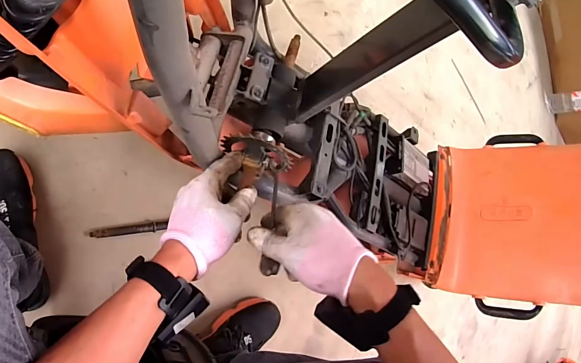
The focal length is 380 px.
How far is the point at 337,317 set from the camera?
0.348m

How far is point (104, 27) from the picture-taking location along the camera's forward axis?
27.6 cm

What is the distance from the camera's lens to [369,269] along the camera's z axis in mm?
307

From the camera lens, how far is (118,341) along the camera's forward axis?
26.3 cm

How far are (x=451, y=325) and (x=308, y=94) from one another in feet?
3.068

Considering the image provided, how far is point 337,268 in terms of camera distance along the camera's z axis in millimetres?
304

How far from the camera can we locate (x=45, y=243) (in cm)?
50.9

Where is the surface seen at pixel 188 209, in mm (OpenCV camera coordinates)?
(-96, 26, 350)

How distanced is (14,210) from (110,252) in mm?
180

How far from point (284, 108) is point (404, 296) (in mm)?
250

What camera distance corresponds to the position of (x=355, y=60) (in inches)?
14.81

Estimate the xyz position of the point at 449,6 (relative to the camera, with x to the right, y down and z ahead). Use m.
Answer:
(0.077, -0.081, 0.153)

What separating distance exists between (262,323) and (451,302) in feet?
2.169

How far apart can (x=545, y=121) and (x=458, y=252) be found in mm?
1297

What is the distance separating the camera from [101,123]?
34.2 cm

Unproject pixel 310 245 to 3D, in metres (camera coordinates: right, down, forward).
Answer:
(0.017, 0.054, 0.320)

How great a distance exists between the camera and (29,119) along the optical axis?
31.2cm
